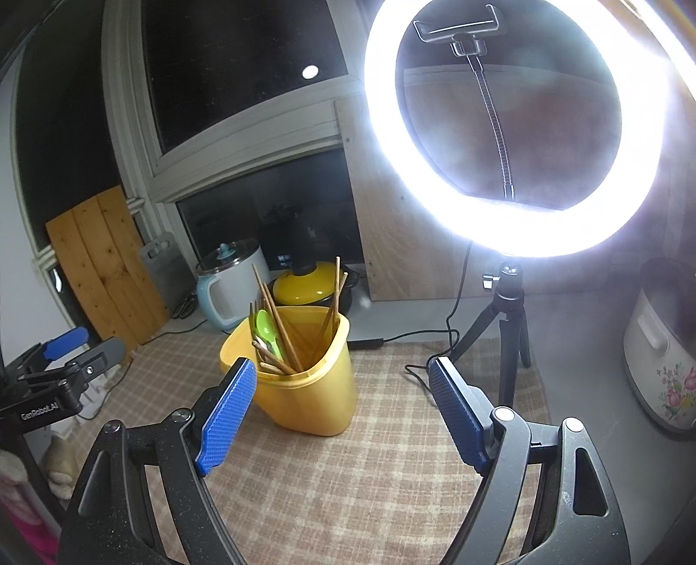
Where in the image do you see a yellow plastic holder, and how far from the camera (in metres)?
(311, 391), 0.249 metres

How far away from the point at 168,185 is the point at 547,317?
97.1 cm

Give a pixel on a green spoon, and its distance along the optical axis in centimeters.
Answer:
[263,324], 33.9 centimeters

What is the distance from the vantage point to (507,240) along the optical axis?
185 mm

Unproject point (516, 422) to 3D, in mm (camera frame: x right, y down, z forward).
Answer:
(55, 42, 64)

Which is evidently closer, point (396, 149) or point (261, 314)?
point (396, 149)

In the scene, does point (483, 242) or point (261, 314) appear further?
point (261, 314)

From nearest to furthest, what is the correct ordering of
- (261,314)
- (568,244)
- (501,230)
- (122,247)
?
(568,244) < (501,230) < (261,314) < (122,247)

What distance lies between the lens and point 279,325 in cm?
33.9

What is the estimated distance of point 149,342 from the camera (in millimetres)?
610

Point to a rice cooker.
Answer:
(661, 348)

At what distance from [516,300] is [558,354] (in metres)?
0.222

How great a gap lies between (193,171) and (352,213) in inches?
16.98

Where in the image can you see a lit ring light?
[517,131]

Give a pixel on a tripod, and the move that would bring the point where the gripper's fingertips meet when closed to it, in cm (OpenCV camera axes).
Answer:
(509,326), offset (16.0, 0.0, 9.3)

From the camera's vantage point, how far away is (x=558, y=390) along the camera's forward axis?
0.859 ft

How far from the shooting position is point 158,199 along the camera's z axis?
0.643 meters

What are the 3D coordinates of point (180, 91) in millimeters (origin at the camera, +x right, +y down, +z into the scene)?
(-440, -537, 471)

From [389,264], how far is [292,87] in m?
0.429

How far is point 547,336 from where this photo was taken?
35.0cm

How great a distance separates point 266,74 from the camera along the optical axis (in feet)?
1.396

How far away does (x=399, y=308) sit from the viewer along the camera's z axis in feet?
1.707
